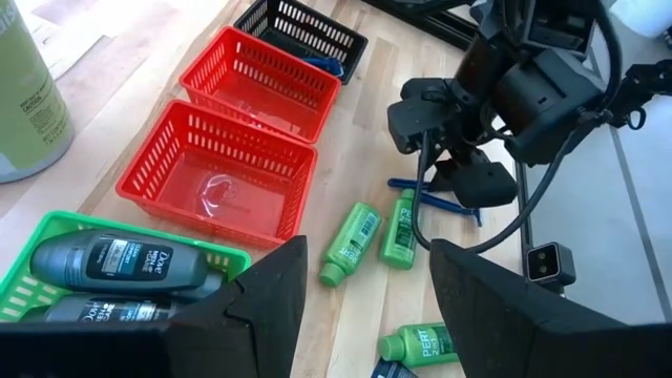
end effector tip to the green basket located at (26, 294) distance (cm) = 27
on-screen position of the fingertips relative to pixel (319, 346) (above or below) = above
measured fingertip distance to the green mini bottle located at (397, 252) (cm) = 27
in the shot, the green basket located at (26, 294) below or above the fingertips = below
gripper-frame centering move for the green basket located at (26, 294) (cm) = left: 23, down: 9
